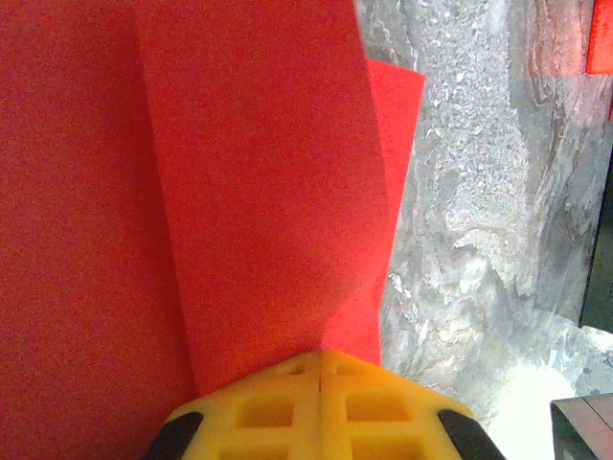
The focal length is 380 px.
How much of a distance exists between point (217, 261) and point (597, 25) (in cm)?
21.5

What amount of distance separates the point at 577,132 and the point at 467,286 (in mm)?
127

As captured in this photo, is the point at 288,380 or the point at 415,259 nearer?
the point at 288,380

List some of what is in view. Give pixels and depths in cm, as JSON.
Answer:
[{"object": "paper plane", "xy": [259, 192], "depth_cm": 6.5}]

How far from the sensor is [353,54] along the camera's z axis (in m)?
0.071

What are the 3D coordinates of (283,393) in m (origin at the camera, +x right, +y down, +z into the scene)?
(-0.005, 0.031, 0.071)

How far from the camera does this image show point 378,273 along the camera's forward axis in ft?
0.331

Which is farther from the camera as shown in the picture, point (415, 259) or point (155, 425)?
point (415, 259)

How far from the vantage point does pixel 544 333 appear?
272 millimetres

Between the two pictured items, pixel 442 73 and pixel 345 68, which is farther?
pixel 442 73

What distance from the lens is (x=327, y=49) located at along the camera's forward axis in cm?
6.6

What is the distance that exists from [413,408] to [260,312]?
0.032 metres

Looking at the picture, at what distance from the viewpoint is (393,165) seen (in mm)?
94

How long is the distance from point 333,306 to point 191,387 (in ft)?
0.114

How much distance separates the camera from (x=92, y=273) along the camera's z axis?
0.176ft

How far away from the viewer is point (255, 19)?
0.056 m

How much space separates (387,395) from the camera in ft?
0.230

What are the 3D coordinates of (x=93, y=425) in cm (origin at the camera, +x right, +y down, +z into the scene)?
(-3.5, 3.1, 5.9)
